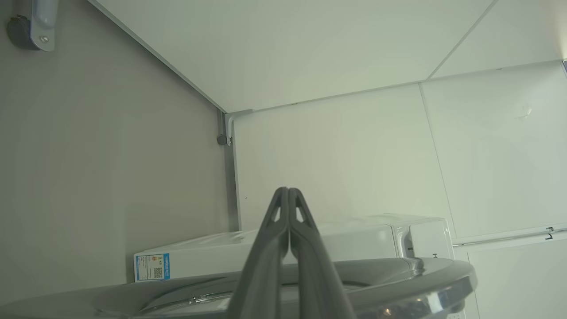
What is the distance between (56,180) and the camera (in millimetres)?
389

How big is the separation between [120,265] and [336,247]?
18.86 inches

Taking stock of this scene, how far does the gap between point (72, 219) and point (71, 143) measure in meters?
0.151

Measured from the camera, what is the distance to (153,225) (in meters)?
0.573

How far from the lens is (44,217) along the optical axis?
36.0 centimetres

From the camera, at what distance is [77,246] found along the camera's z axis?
1.309ft

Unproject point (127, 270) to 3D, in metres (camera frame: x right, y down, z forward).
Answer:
(-0.360, 0.264, 0.482)

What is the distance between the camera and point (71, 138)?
42.0 cm

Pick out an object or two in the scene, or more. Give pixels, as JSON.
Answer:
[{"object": "blue label", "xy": [153, 267]}]

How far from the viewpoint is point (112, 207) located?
48.2 centimetres

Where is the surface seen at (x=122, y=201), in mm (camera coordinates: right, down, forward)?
(-389, 110, 509)

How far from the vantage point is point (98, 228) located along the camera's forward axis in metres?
0.443

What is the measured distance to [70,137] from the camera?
1.364ft
